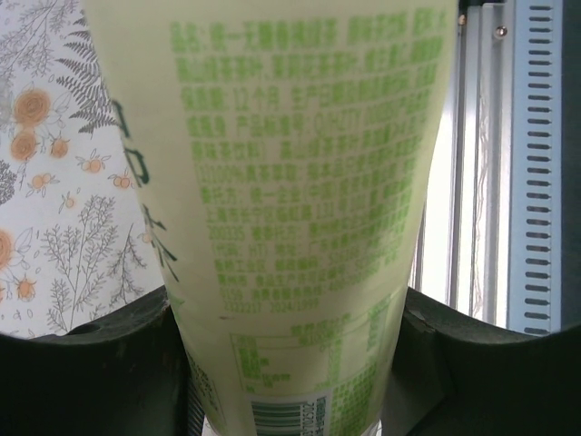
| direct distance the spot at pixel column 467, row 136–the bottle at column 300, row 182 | 311 millimetres. |
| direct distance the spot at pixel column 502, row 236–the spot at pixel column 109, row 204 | 354 millimetres. |
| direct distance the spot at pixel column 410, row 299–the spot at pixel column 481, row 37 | 328 millimetres. |
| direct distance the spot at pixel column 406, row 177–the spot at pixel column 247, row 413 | 62 millimetres. |
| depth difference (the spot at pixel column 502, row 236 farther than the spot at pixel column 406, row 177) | 236 millimetres. |
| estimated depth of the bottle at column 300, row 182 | 53 millimetres. |
